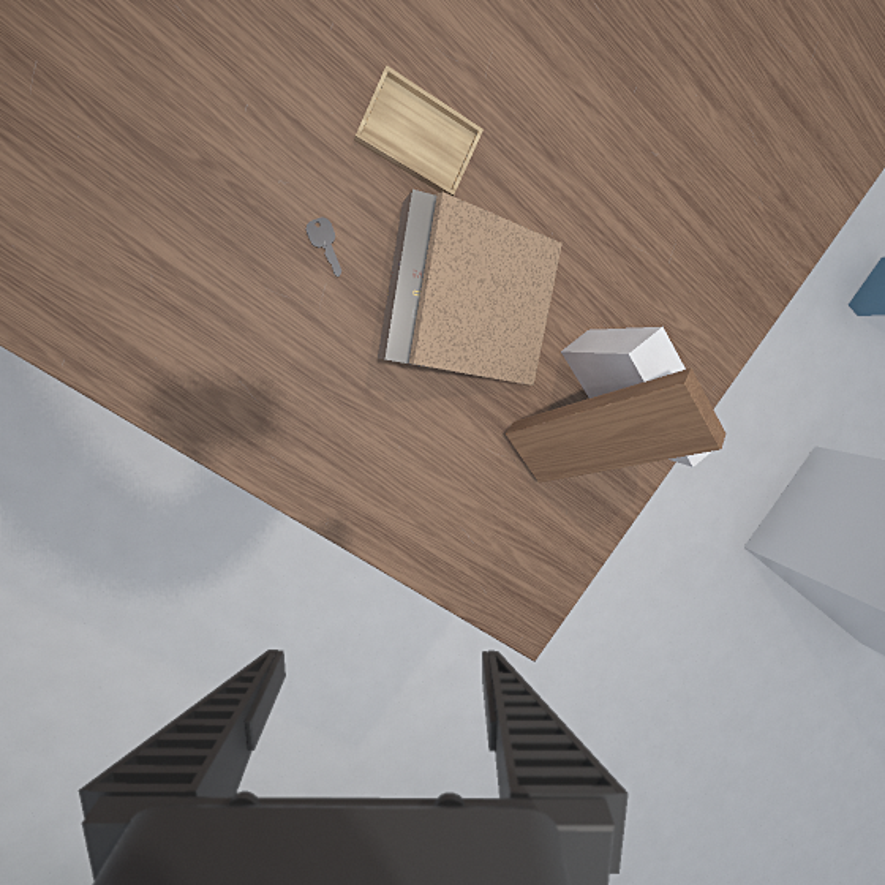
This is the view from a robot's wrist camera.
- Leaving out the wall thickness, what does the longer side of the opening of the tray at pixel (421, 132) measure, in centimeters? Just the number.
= 7.8
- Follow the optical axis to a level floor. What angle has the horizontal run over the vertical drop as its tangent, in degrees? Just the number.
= 18
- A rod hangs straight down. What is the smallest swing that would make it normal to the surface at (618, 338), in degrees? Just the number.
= 90
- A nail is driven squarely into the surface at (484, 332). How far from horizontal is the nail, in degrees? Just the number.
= 69
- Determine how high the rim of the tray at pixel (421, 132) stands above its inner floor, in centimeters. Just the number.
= 0.8
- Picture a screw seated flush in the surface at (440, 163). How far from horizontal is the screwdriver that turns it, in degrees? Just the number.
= 90
